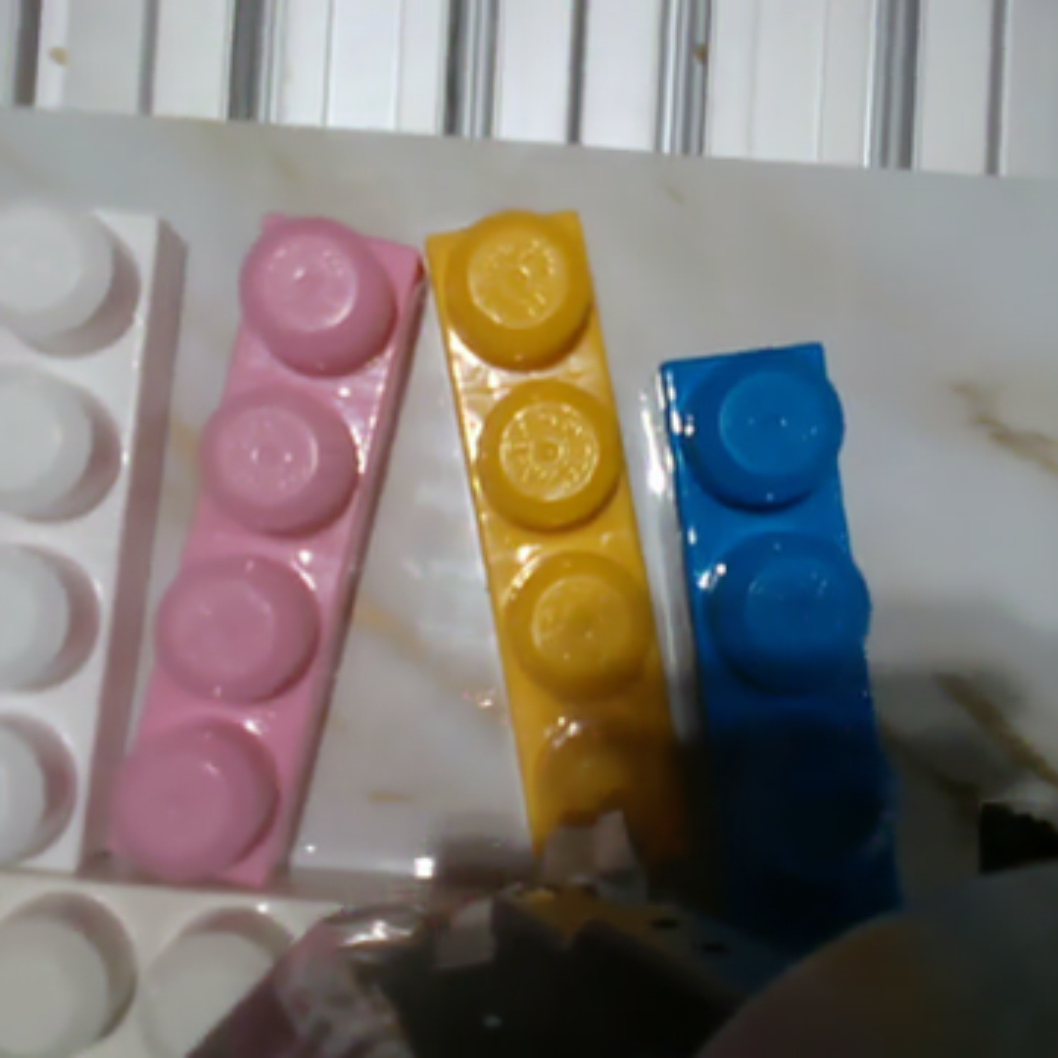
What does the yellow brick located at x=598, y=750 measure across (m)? 0.030 metres
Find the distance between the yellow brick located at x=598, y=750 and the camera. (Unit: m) 0.246 metres
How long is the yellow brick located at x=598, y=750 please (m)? 0.110 metres
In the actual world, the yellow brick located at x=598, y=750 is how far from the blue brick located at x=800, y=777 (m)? 0.038 metres
